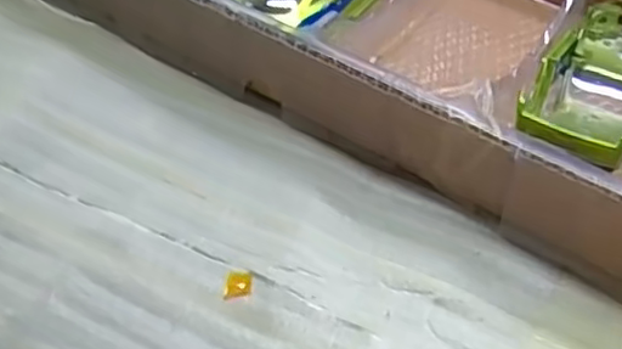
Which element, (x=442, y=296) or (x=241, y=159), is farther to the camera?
(x=241, y=159)

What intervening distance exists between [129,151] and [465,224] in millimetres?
163

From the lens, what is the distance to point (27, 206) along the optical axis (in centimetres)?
35.9

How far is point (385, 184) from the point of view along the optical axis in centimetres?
35.6

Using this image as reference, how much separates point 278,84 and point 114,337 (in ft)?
0.450

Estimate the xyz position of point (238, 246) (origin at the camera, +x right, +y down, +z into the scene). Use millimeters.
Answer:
(-30, 31, 337)

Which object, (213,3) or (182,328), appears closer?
(182,328)

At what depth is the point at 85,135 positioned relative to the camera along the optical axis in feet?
1.278

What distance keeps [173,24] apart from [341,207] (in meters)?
0.131

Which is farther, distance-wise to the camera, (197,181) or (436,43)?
(436,43)

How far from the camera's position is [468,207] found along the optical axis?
338mm

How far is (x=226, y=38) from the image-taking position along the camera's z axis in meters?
0.377

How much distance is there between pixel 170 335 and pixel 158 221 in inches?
2.25

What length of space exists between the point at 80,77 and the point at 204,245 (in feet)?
0.433

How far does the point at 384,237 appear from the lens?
1.097 feet

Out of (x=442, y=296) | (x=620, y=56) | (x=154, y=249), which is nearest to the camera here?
(x=442, y=296)

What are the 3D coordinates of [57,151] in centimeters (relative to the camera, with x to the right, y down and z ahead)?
(-11.9, -1.1, 38.5)

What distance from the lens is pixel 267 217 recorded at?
348mm

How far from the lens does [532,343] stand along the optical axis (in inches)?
11.79

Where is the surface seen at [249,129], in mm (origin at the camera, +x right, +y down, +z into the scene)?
(-29, -22, 385)

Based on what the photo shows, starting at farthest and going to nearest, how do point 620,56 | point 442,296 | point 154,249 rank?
point 620,56, point 154,249, point 442,296

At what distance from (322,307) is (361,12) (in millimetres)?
184

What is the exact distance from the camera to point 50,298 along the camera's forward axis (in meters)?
0.328
